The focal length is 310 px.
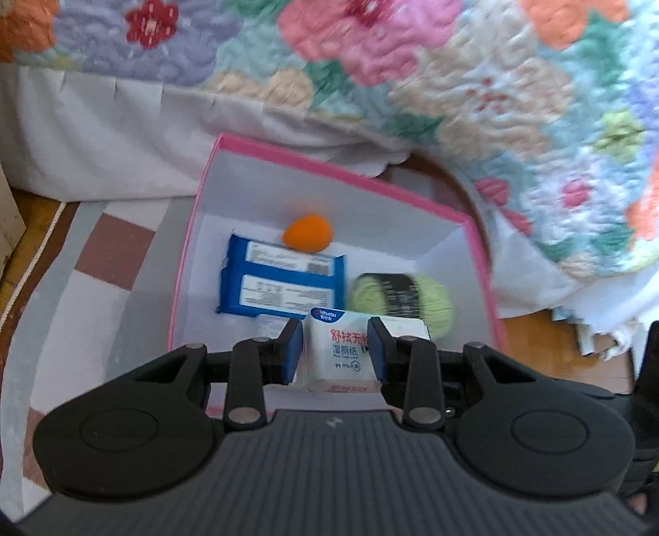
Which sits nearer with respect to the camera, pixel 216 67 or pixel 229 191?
pixel 216 67

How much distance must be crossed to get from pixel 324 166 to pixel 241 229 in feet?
0.362

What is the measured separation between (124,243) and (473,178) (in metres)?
0.366

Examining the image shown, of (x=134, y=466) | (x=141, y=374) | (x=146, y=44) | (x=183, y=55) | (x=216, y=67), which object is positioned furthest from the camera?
(x=216, y=67)

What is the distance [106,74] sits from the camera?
0.168 m

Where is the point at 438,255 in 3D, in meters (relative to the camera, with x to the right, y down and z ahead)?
(0.131, -0.002, 0.362)

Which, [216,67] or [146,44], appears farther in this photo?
[216,67]

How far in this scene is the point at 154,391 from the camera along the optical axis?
0.208 ft

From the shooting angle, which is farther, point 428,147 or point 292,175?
point 428,147

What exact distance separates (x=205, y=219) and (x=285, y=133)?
120 mm

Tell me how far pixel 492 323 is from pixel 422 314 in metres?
0.075

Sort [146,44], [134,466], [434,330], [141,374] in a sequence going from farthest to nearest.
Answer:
1. [434,330]
2. [146,44]
3. [141,374]
4. [134,466]

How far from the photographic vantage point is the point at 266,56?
233 millimetres

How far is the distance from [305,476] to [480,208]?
13.77 inches

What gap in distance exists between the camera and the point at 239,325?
0.258 meters

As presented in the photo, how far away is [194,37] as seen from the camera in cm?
18.7

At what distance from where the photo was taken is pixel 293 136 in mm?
305

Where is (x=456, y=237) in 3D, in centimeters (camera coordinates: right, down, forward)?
(14.5, -2.3, 33.8)

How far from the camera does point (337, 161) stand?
36.8 centimetres

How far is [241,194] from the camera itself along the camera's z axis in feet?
0.911

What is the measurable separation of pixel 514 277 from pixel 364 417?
389 millimetres

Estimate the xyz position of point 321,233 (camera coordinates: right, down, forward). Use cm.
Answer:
(-1.0, -2.3, 30.1)

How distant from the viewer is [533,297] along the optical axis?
0.382 metres
